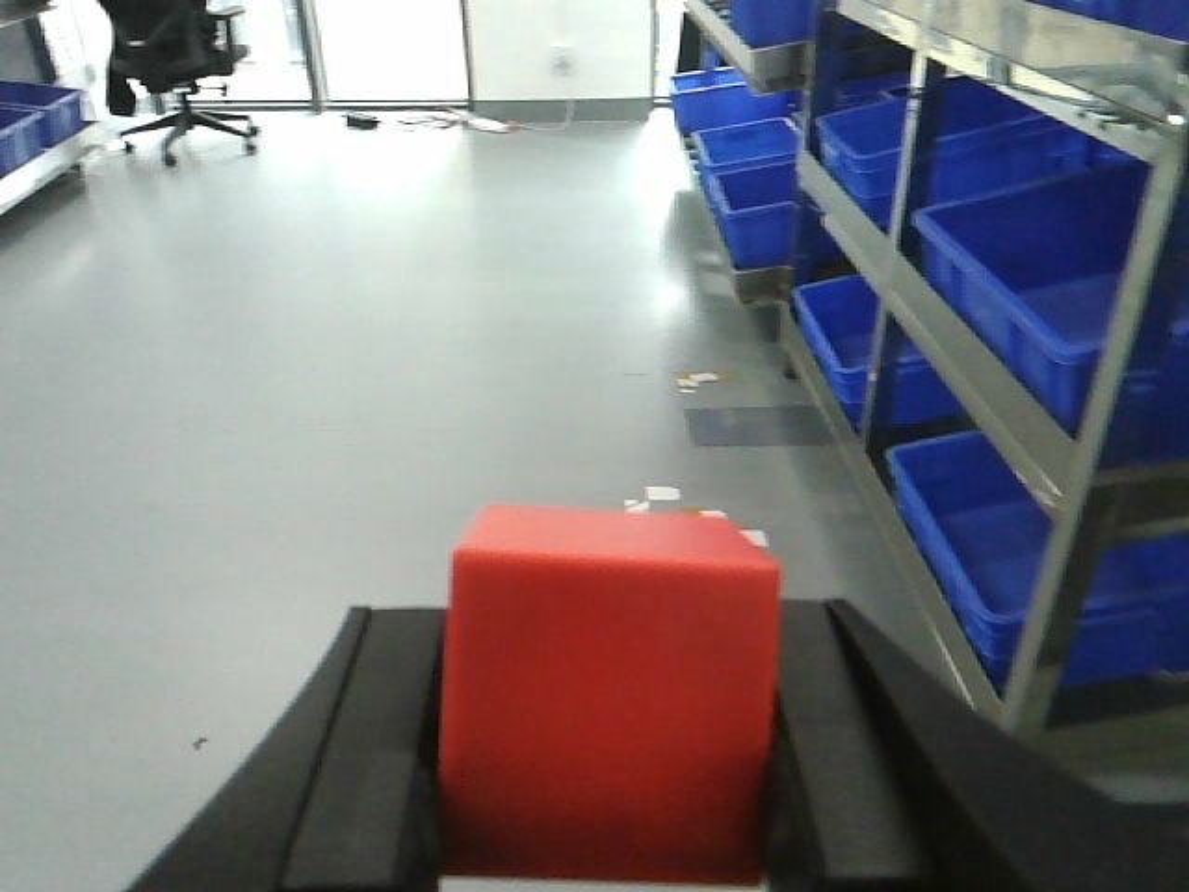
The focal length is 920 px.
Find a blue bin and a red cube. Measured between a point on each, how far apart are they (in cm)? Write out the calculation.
Blue bin: at (979, 530), depth ≈ 145.8 cm
Red cube: at (608, 686), depth ≈ 9.0 cm
Difference in the image plane ≈ 62.8 cm
Depth difference = 145.8 - 9.0 = 136.8 cm
Straight-line distance = √(difference in the image plane² + depth difference²) = √(62.8² + 136.8²) = 150.5 cm
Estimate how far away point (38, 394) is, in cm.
228.6
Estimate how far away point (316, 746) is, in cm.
8.5
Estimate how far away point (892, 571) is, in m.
1.630
